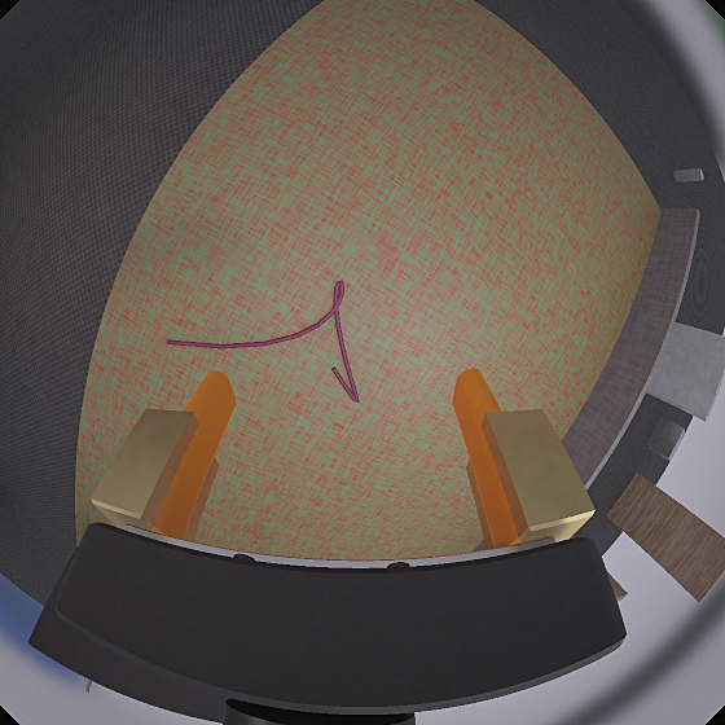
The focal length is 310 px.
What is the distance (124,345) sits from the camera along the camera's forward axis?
325 mm

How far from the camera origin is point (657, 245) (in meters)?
0.431

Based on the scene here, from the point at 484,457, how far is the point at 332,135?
0.381 metres

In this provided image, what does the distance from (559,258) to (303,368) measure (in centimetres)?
42.5

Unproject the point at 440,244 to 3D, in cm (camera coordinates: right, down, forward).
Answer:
(10.0, -15.1, 36.8)

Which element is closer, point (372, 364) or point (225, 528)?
point (372, 364)

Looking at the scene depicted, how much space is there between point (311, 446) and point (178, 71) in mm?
1586

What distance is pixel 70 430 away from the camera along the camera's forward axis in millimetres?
1072

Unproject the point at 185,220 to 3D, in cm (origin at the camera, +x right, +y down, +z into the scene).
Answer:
(-21.1, -16.9, 30.3)

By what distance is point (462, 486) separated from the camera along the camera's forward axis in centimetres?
48.9

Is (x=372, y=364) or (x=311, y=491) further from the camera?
(x=311, y=491)

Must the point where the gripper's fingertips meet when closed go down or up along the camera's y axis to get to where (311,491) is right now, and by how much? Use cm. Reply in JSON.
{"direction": "down", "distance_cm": 18.1}

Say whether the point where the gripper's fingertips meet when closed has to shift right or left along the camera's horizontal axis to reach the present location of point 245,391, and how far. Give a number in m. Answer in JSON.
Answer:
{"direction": "left", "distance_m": 0.140}

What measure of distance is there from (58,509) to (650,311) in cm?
285.5

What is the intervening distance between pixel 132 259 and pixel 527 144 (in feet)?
1.900

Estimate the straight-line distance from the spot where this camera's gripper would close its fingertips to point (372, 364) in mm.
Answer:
267

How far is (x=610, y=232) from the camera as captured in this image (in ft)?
1.352

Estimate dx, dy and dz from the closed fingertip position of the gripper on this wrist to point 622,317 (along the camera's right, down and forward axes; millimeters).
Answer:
(533, -102, 338)

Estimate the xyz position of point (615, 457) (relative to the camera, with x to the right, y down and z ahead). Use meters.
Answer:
(2.120, 0.797, 1.908)

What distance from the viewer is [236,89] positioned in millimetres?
262

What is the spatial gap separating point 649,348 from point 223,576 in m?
0.668

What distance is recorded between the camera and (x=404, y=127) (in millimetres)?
316

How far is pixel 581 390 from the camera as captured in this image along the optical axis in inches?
19.31

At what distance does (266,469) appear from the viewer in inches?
16.17
